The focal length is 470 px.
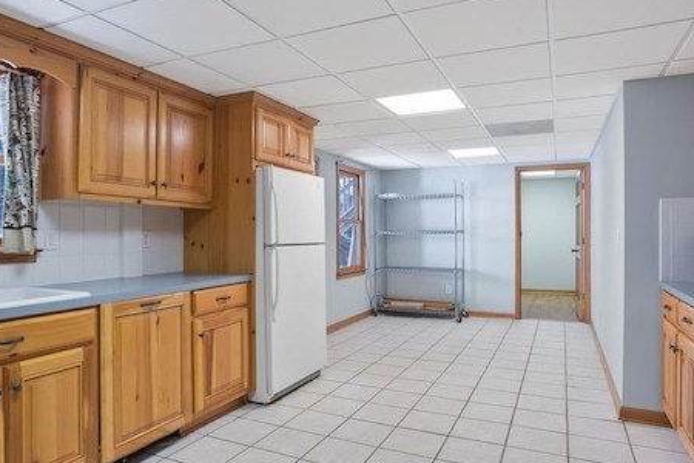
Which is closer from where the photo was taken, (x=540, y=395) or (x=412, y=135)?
(x=540, y=395)

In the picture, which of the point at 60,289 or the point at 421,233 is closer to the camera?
the point at 60,289

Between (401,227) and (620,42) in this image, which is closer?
(620,42)

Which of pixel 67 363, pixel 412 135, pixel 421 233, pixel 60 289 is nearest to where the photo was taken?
pixel 67 363

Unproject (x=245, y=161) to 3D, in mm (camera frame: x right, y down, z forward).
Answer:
(-752, -522, 3456)

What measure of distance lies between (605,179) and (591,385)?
6.10ft

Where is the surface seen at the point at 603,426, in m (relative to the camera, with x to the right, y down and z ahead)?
(1.62, 1.23, 3.10)

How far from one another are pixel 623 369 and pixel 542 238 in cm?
651

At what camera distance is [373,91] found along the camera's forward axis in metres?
3.40

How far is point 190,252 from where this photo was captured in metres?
3.68

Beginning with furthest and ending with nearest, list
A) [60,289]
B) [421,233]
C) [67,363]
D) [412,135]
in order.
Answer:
[421,233] → [412,135] → [60,289] → [67,363]

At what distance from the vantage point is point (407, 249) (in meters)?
7.49

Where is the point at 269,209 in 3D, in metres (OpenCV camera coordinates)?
(-0.57, -0.16, 3.40)

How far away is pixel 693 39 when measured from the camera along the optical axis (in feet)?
8.31

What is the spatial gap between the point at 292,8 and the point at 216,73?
106cm

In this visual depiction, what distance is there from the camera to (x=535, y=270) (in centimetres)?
945

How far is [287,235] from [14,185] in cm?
176

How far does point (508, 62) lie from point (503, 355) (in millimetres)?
3070

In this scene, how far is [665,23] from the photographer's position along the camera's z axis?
234cm

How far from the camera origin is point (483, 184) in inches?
277

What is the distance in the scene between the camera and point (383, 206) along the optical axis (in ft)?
24.8

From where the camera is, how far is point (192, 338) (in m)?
2.93

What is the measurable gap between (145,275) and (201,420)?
3.50 ft
